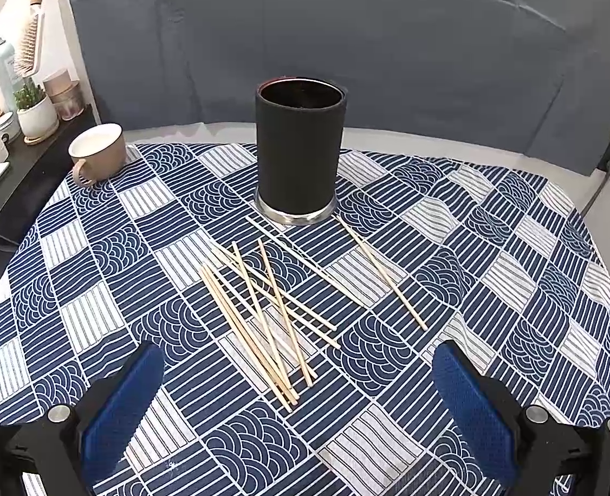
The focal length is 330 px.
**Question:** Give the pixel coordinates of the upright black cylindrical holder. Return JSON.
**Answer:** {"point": [300, 149]}

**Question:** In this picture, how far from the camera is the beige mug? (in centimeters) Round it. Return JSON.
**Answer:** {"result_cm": 43}

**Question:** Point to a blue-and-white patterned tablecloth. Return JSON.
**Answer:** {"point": [487, 232]}

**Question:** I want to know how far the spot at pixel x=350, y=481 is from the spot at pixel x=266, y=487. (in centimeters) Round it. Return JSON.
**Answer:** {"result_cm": 7}

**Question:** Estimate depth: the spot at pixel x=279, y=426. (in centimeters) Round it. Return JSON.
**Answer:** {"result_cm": 27}

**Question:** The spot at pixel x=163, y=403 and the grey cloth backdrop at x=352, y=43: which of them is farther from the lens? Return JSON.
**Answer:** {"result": "grey cloth backdrop at x=352, y=43"}

